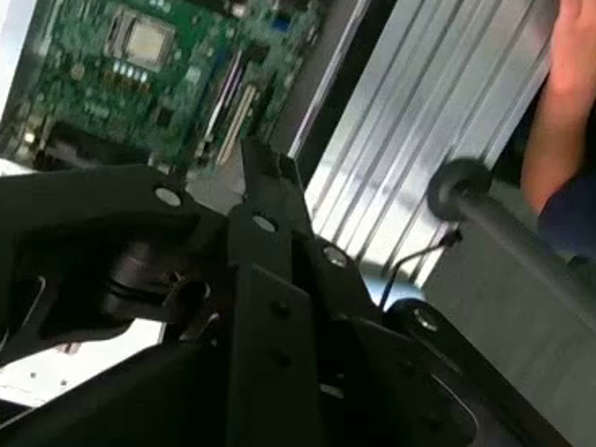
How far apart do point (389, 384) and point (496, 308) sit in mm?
2014

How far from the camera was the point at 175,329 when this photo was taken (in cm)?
11.4

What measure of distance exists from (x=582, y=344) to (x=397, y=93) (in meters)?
1.687

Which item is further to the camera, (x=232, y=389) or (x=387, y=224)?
(x=387, y=224)

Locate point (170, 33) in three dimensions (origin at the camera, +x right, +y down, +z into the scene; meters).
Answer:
(-0.127, -0.190, 0.630)

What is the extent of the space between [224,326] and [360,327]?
0.023 m

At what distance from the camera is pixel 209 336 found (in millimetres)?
96

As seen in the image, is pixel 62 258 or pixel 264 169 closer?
pixel 62 258

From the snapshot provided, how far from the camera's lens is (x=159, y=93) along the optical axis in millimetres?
654

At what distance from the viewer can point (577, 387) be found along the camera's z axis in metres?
2.213

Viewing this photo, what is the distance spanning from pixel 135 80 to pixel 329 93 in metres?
0.226

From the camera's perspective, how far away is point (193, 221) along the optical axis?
114 mm

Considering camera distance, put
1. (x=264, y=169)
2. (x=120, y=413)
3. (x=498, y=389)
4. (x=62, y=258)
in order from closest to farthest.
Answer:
(x=120, y=413), (x=62, y=258), (x=498, y=389), (x=264, y=169)

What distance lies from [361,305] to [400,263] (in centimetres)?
70.8

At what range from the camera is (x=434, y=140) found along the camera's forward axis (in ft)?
2.517

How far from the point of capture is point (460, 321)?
1997mm

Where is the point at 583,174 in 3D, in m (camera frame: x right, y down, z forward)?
(0.351, -0.061, 0.845)

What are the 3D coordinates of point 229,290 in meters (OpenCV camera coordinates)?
(-0.011, 0.010, 0.098)

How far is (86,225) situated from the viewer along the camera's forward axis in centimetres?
9.5

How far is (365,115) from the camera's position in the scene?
73.4cm

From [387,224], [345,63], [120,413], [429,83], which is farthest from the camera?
[387,224]

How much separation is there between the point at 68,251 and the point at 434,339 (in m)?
0.069

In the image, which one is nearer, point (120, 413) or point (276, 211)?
point (120, 413)
